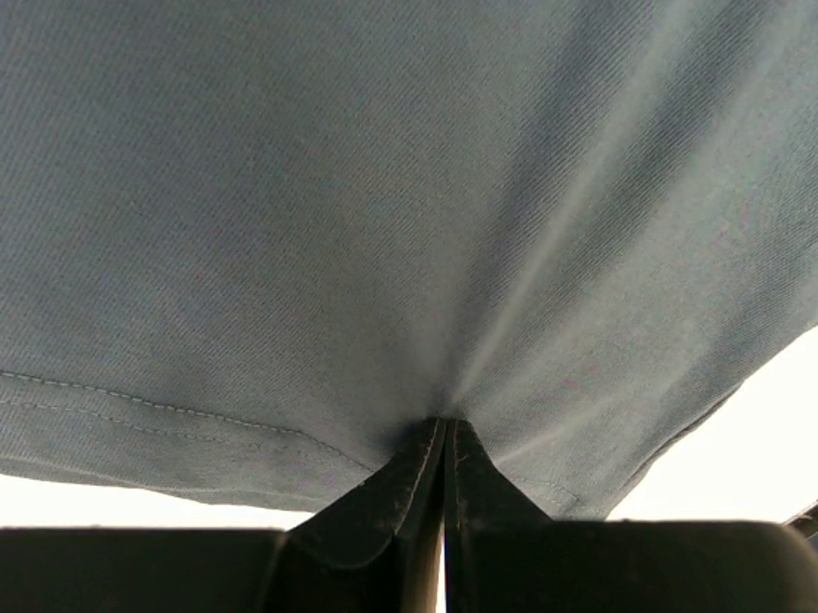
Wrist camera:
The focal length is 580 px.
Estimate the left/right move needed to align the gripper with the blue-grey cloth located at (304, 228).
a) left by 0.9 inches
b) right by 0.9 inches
a) left by 0.9 inches

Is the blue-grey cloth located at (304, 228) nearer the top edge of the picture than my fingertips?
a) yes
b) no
a) yes

